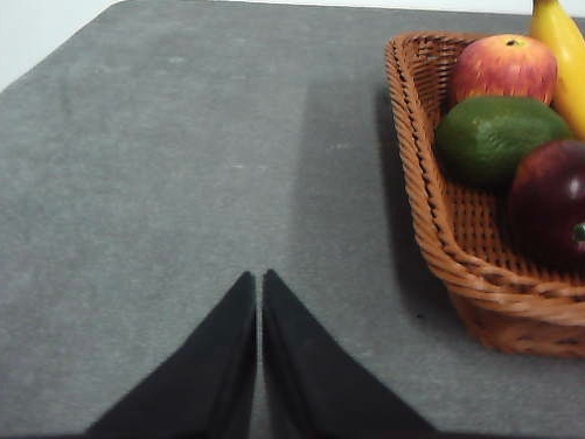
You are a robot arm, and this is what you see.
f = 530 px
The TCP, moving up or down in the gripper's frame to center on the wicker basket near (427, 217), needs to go 1.4 inches down.
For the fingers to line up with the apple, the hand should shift 6.4 inches right.
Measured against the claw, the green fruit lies right.
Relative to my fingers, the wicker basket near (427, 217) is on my right.
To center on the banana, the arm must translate right.
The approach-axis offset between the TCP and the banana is 10.1 inches.
